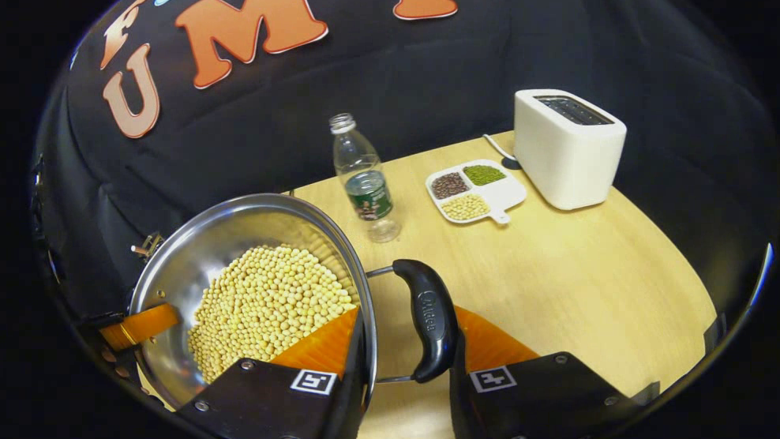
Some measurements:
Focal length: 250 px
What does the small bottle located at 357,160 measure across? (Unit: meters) 0.054 meters
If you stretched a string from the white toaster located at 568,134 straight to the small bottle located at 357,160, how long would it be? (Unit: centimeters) 28.3 centimeters
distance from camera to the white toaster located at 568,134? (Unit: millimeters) 278 millimeters
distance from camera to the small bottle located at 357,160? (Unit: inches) 11.8 inches
